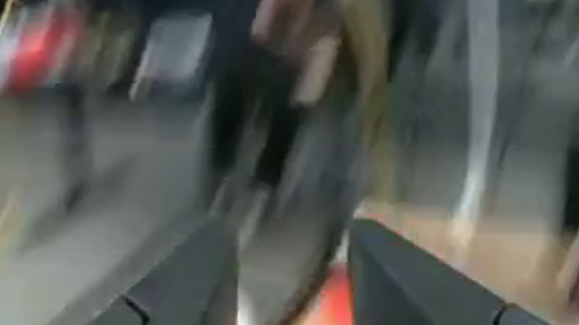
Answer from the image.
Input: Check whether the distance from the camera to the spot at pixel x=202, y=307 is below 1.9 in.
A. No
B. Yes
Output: A. No
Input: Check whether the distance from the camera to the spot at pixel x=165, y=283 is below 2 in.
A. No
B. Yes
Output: A. No
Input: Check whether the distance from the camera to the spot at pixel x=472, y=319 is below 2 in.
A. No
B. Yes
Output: A. No
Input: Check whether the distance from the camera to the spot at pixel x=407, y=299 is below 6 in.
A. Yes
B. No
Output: A. Yes
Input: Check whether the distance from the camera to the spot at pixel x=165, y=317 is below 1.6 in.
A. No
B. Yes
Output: A. No
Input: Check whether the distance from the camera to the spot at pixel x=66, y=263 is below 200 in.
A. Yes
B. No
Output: A. Yes
